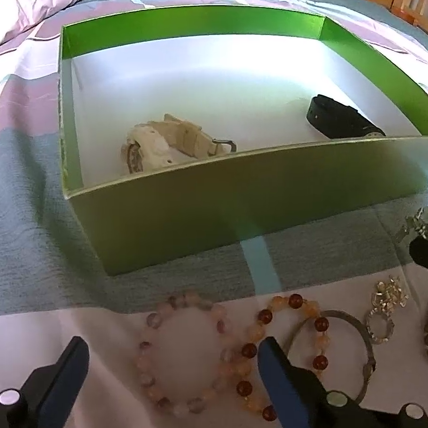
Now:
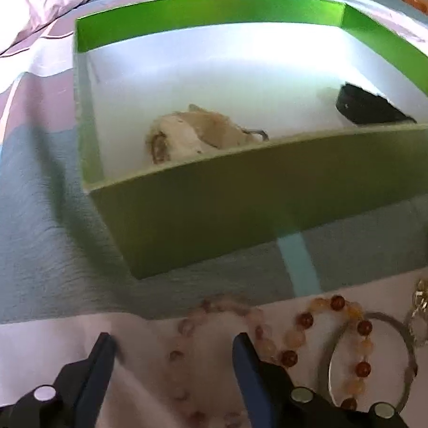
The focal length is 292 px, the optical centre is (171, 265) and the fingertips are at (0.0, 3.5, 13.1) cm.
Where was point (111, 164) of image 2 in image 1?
[89, 171]
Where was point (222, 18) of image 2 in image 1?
[205, 29]
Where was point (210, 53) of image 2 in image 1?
[191, 63]
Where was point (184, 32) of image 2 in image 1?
[168, 42]
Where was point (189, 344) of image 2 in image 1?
[157, 336]
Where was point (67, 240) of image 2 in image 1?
[46, 240]
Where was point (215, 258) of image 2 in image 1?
[182, 258]
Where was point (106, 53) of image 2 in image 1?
[90, 60]
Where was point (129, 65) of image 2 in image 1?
[111, 72]
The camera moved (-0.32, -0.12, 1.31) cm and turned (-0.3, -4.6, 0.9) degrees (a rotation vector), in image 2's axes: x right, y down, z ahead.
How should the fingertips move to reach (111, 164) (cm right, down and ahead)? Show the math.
Same point in image 1: (89, 171)
Lens distortion: small
Without the rotation = (89, 171) rotated by (0.3, 4.6, -0.9) degrees = (112, 172)
Parallax in y = 172 - 164 = 8 px, too small to triangulate
Depth: about 17.4 cm
Right of the camera: about -3.8 cm
Down from the camera: about -6.3 cm
Offset = (right, down, depth) - fingertips = (-3.8, -6.3, 17.4) - (0.0, 3.5, 13.1) = (-3.8, -9.8, 4.3) cm
Would the fingertips close on that exact spot? no
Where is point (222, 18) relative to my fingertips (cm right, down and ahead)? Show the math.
Same point in image 1: (205, 29)
Lens distortion: too large to triangulate
Depth: about 18.3 cm
Right of the camera: about 4.4 cm
Down from the camera: about -21.5 cm
Offset = (right, down, depth) - fingertips = (4.4, -21.5, 18.3) - (0.0, 3.5, 13.1) = (4.4, -25.0, 5.2) cm
Would the fingertips close on that exact spot? no
